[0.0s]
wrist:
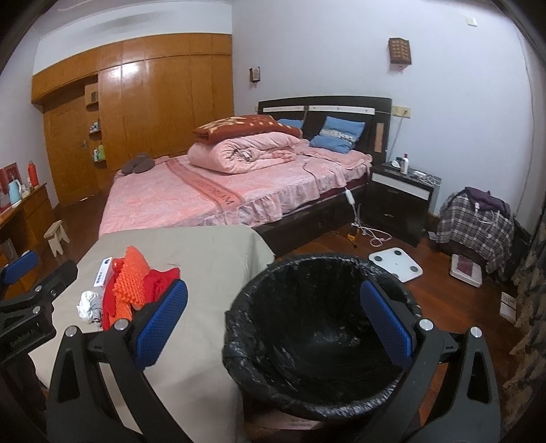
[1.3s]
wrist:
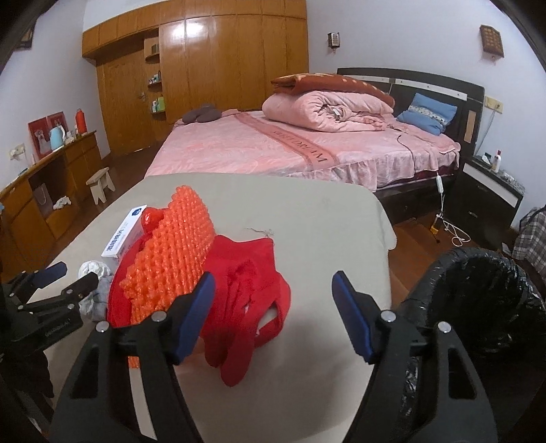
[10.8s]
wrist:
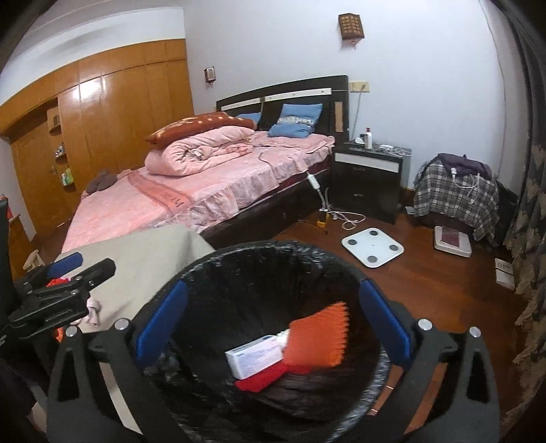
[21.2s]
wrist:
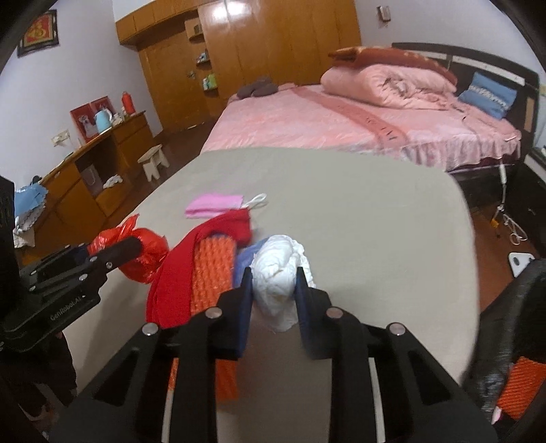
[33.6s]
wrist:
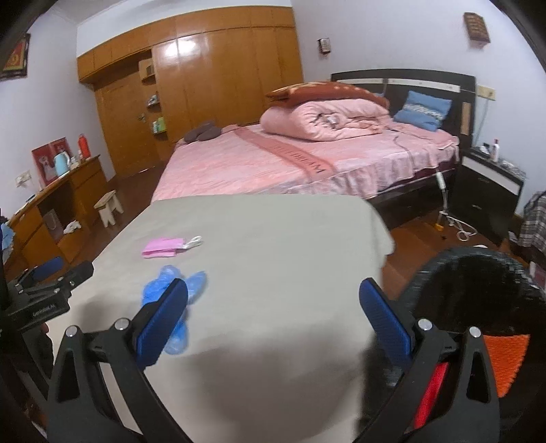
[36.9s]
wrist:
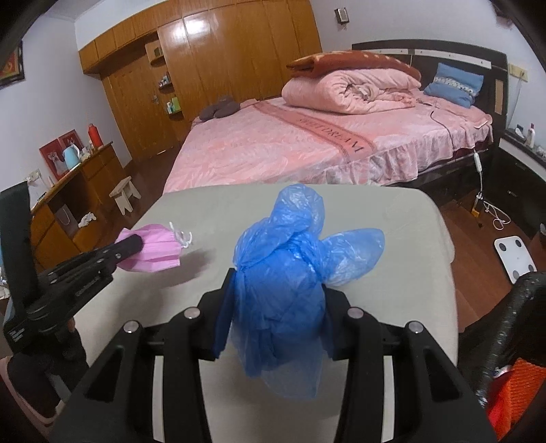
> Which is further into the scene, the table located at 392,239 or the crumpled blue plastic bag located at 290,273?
the table
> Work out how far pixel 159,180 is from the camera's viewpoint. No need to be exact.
2104 mm
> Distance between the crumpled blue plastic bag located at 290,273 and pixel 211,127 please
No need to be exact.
1394 mm
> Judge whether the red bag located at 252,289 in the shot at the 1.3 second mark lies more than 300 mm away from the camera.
no
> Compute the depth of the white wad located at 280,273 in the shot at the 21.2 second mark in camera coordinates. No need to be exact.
107 mm
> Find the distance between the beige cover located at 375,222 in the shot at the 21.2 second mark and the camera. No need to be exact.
224 mm
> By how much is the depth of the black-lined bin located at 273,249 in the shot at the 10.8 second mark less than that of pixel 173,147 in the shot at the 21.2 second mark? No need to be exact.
2166 mm
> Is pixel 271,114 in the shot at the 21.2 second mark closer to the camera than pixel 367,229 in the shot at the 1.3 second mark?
no
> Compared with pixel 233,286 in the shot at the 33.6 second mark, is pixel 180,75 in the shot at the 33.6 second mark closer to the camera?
no
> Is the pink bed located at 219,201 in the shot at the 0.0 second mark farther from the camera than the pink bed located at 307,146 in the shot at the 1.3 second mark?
yes
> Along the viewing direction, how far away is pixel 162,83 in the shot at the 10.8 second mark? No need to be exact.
2462 mm
